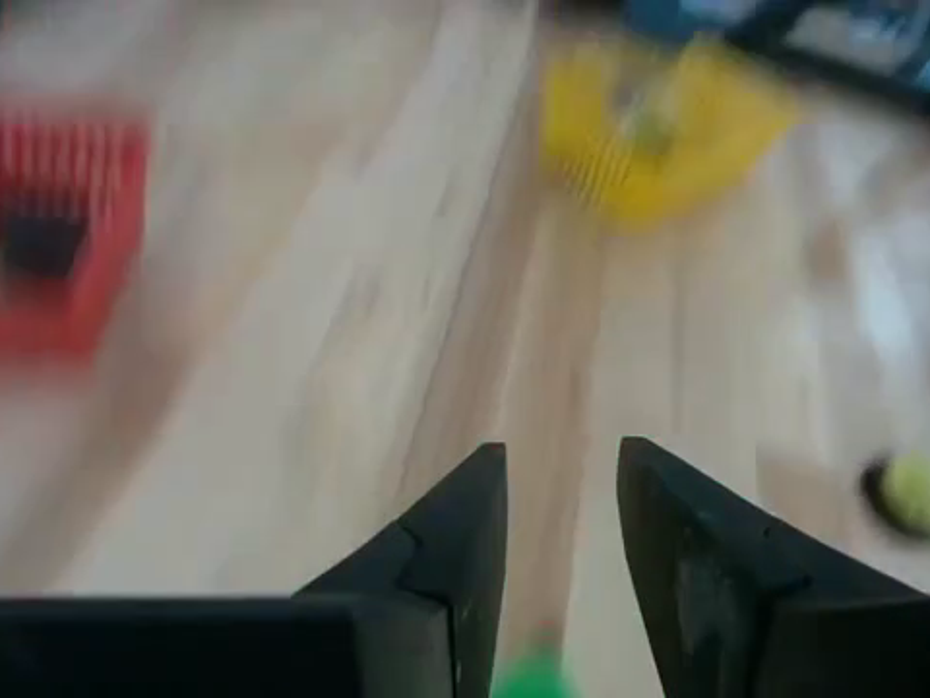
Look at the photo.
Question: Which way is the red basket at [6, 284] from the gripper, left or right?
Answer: The side of the gripper that the red basket at [6, 284] is on is the left.

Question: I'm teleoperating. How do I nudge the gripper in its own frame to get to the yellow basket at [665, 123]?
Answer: The hand-frame displacement from the fingertips to the yellow basket at [665, 123] is 9.3 centimetres right, 5.8 centimetres up and 35.5 centimetres forward.

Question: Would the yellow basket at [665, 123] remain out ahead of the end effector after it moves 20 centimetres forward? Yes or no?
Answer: Yes

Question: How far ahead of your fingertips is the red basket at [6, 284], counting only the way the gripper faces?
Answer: Depth-wise, along the approach, the red basket at [6, 284] lies in front of the fingers by 15.5 centimetres.

